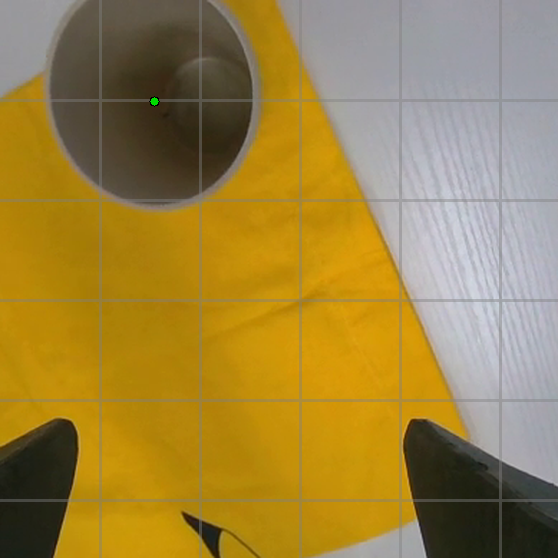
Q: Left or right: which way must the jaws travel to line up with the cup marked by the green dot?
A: left
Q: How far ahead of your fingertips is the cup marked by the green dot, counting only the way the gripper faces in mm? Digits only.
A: 239
